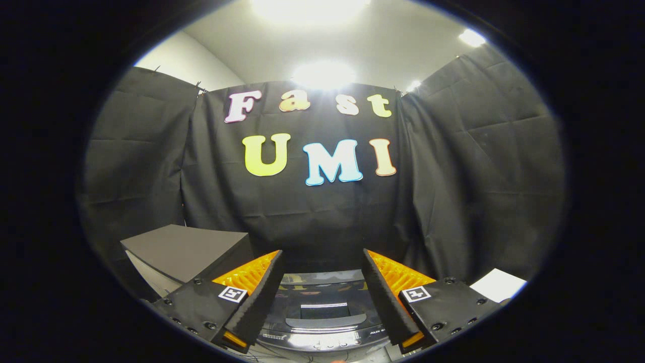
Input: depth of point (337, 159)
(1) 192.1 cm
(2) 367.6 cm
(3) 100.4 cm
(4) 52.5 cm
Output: 3
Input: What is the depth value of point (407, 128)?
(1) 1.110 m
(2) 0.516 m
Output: 1
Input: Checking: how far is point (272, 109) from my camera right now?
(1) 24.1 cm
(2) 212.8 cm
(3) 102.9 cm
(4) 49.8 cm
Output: 3
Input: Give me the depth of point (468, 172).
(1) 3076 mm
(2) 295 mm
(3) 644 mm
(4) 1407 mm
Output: 3
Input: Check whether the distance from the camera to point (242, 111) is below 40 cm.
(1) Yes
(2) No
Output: 2
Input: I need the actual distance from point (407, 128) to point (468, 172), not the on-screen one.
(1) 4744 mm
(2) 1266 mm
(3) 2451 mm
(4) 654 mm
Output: 4
